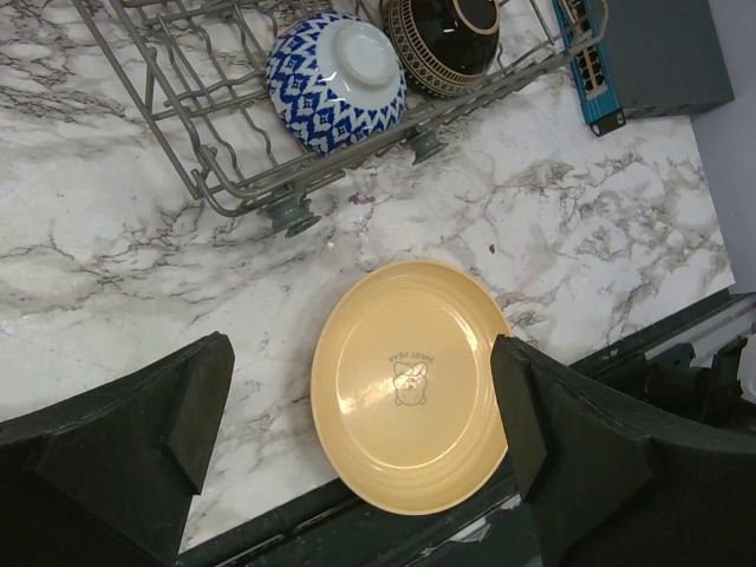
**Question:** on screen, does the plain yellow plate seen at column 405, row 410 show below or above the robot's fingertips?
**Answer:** Below.

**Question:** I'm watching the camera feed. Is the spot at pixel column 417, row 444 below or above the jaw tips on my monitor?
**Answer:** Below.

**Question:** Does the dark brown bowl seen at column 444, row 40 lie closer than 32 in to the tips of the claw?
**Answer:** Yep.

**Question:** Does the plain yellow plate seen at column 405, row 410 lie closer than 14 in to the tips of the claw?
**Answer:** Yep.

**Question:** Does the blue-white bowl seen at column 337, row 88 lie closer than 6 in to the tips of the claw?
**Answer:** Nope.

